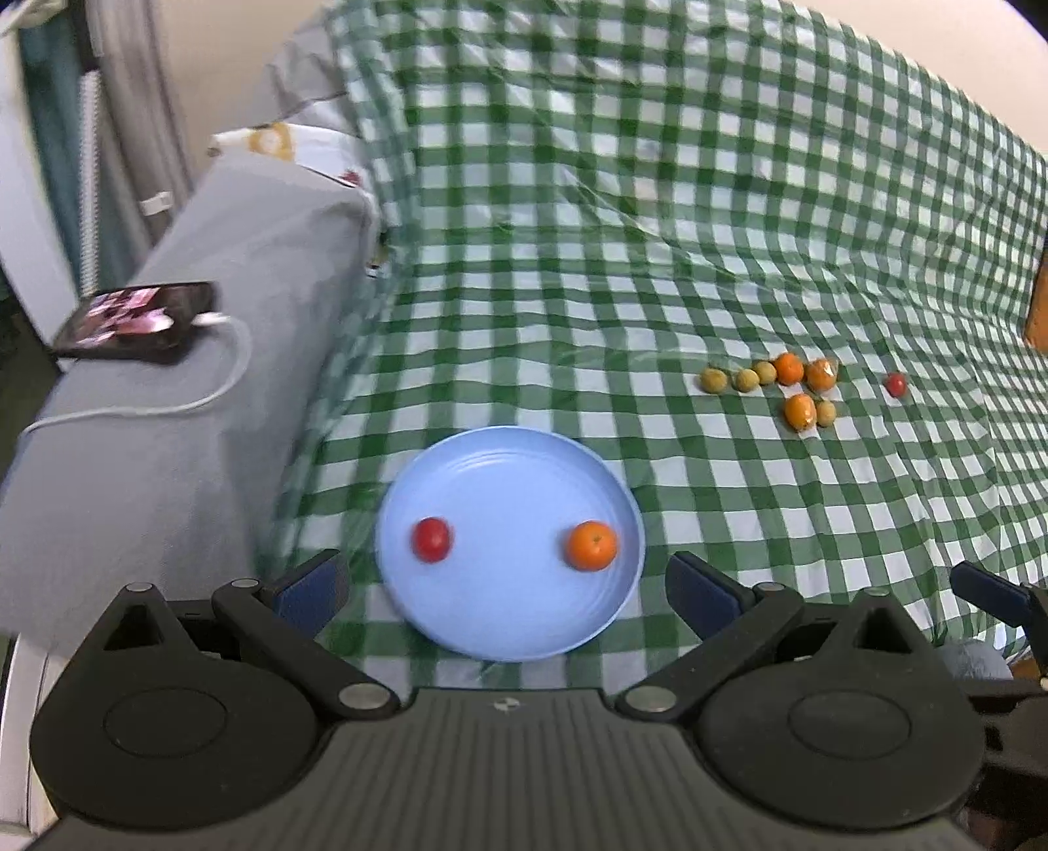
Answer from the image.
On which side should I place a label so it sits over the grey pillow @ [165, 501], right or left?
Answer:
Left
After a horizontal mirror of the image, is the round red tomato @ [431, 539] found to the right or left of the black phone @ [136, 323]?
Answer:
Left
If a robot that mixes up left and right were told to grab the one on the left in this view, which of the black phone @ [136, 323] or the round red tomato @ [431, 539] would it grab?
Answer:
The round red tomato
